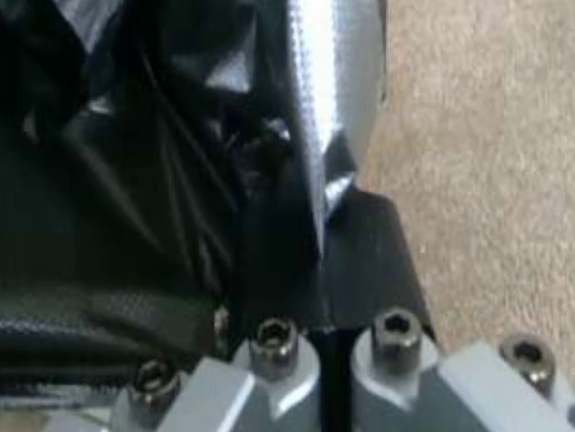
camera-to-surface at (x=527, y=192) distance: 419 mm
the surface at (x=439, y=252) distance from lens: 413 mm
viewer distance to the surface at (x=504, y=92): 438 mm
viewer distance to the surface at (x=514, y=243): 412 mm
